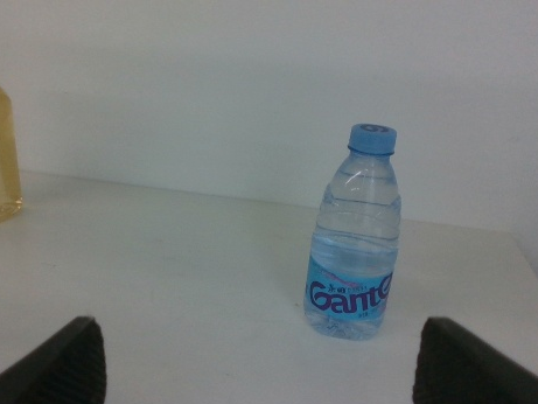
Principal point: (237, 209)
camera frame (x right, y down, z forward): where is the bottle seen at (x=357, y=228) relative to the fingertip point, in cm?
[7.9, -1.8, 25.7]
